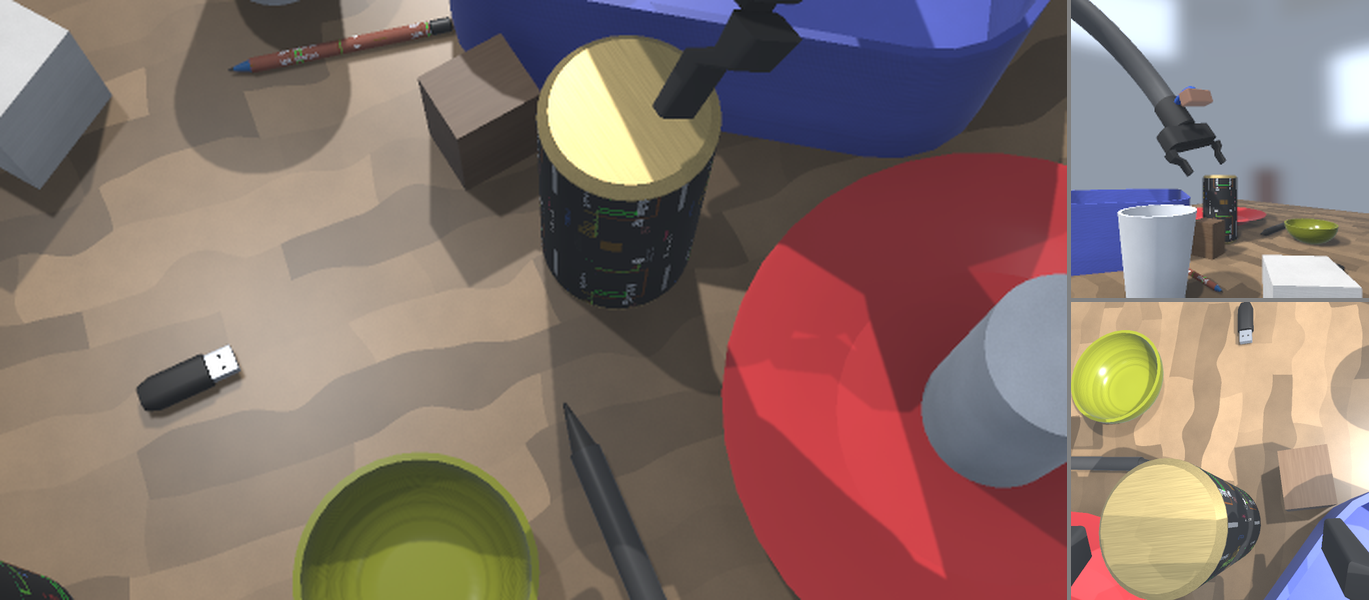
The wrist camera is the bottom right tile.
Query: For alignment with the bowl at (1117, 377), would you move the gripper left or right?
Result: left
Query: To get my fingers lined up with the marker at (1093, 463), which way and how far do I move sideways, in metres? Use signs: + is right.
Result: -0.122
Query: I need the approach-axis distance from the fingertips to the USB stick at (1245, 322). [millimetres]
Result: 209
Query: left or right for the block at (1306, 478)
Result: right
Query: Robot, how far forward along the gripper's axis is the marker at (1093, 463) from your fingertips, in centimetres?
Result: 16.5
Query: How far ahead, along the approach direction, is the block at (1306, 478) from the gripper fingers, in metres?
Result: 0.079
